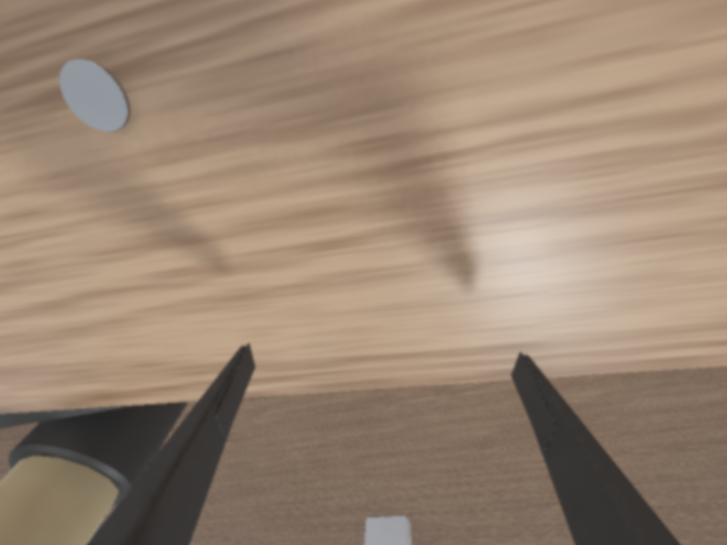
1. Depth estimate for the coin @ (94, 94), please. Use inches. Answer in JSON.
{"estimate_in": 4.5}
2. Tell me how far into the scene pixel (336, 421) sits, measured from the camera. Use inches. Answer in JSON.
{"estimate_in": 57.6}
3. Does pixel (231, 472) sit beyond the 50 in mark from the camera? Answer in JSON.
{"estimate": true}
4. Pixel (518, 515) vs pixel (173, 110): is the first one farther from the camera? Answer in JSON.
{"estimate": true}
